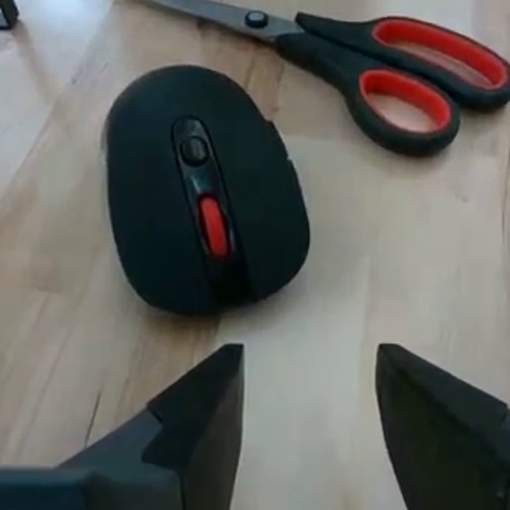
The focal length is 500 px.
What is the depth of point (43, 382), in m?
0.153
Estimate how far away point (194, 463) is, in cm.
6.3
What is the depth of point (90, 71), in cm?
22.6
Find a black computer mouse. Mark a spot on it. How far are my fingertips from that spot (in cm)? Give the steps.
Where the fingertips would meet: at (311, 365), depth ≈ 11.0 cm
Black computer mouse: at (204, 190), depth ≈ 14.8 cm
Ahead = object depth − fingertip depth = 14.8 − 11.0 = 3.8 cm
Right of the fingertips ≈ -2.8 cm
Down from the fingertips ≈ -4.5 cm
Distance = √(ahead² + right² + down²) = √(3.8² + (-2.8)² + (-4.5)²) = 6.5 cm
